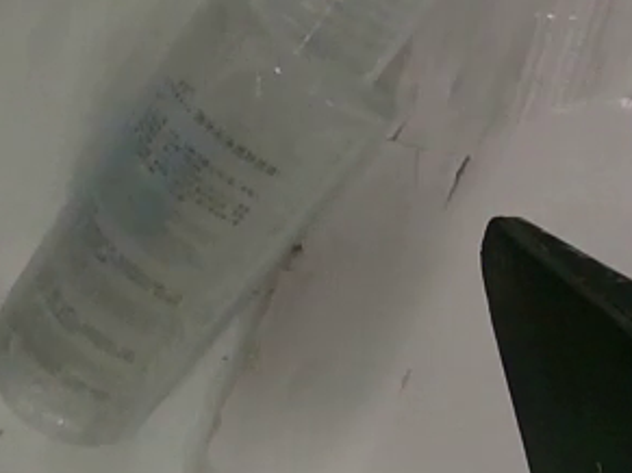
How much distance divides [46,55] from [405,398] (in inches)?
4.74

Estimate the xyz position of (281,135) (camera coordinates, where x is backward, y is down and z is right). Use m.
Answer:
(-0.149, -0.018, -0.006)

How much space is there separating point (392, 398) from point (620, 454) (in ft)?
0.405

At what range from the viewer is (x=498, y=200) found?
7.52 inches

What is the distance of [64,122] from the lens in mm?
183

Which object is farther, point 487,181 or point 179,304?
point 487,181

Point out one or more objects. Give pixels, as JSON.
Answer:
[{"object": "clear plastic bottle", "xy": [198, 200]}]

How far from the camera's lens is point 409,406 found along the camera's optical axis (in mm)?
222

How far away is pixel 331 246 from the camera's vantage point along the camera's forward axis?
7.80 inches

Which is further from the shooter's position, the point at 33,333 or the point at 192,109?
the point at 33,333

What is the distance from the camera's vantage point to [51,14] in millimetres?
171

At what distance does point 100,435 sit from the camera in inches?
7.06

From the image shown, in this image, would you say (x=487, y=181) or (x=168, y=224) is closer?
(x=168, y=224)

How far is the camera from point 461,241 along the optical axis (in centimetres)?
19.7

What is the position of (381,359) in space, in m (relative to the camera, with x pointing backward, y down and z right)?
(-0.214, 0.030, 0.016)

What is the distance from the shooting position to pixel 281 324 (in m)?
0.210

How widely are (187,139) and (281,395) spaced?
0.094 metres

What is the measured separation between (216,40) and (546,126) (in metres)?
0.075
